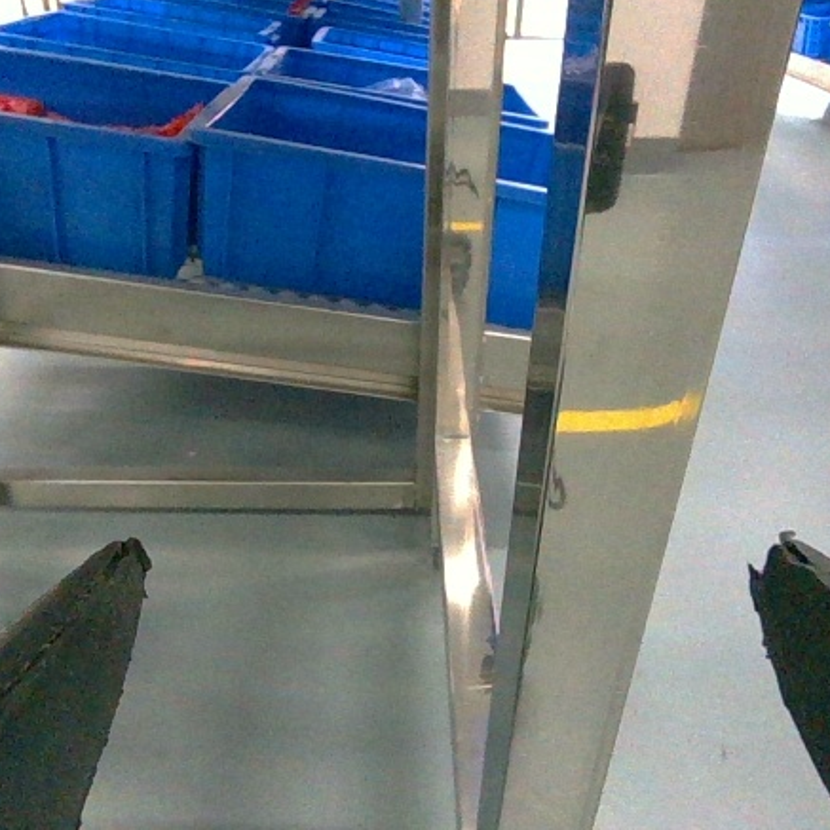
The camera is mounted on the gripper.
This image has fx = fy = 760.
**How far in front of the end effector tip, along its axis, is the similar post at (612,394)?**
3.9 in

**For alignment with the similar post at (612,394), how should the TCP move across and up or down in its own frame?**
2.0 in right and 1.2 in down

